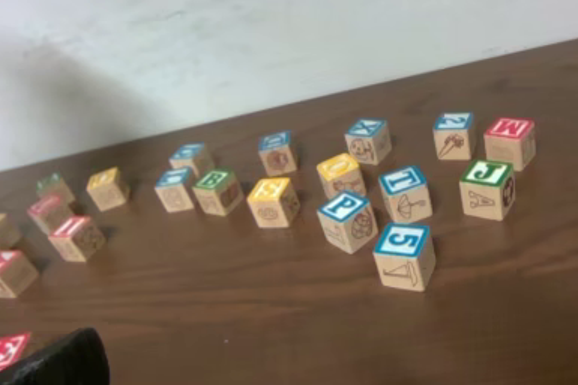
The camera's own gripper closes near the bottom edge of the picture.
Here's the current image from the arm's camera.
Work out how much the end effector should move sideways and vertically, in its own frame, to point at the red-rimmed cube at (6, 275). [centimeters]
29.0 cm left / 16.5 cm down
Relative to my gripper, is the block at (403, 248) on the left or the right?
right
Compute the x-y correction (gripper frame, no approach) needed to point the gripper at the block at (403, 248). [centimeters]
3.6 cm right / 8.6 cm down
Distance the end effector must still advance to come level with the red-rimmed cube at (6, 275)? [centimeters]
approximately 27.2 cm
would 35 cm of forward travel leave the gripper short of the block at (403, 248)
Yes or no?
no
